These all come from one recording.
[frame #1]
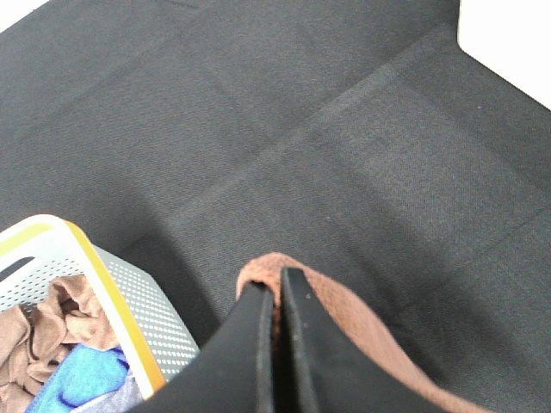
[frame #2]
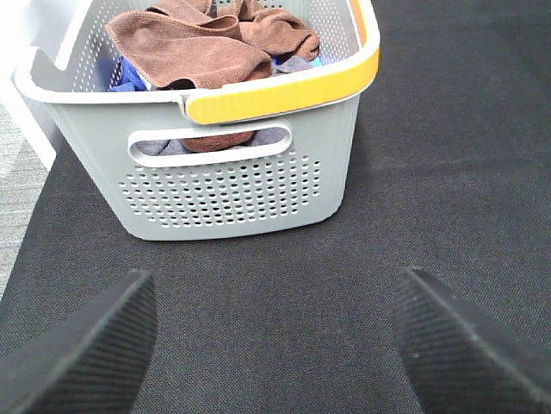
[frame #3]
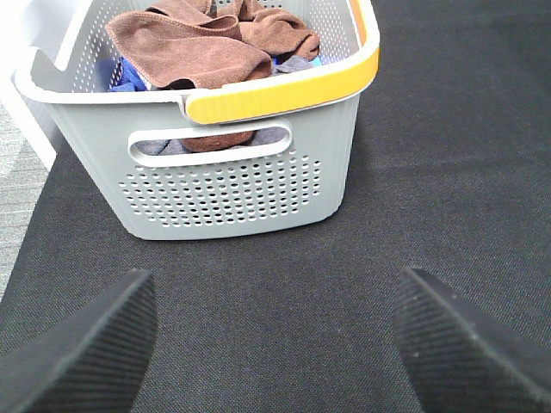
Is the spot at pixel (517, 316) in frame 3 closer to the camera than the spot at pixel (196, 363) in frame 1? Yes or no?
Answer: no
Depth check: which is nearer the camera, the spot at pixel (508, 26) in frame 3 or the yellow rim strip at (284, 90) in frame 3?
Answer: yellow rim strip at (284, 90) in frame 3
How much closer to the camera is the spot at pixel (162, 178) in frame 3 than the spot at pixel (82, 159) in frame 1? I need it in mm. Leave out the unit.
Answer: 372
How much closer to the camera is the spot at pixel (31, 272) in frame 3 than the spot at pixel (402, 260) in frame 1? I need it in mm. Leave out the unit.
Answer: 103
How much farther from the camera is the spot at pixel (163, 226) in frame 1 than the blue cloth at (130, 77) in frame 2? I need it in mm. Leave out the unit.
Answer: 135
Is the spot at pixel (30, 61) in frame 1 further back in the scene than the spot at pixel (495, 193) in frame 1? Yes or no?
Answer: yes
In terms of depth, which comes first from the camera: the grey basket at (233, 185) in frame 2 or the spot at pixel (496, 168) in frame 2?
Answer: grey basket at (233, 185) in frame 2
